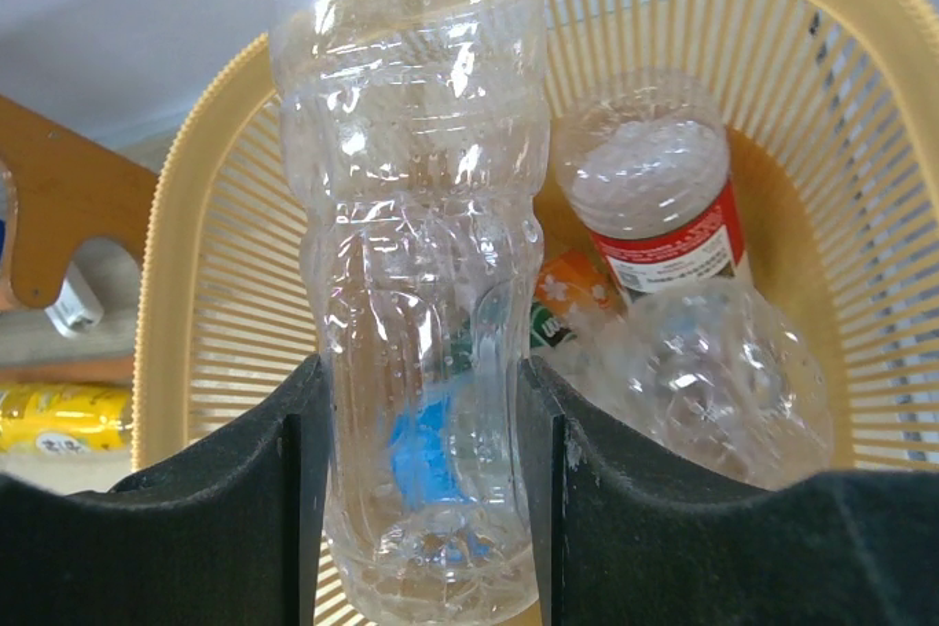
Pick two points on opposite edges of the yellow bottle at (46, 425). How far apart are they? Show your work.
Physical size ≈ 6.3 cm
Endpoints: (46, 384), (46, 453)
Apparent size = 453 - 384 = 69 px
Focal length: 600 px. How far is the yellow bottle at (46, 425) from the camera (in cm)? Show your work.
Distance from the camera = focal length × physical size / apparent size = 600 × 6.3 / 69 = 54.8 cm
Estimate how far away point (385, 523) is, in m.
0.142
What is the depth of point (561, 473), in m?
0.094
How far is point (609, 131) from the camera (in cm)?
22.7
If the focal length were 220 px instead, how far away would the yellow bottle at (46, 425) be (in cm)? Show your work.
Distance from the camera = focal length × physical size / apparent size = 220 × 6.3 / 69 = 20.1 cm
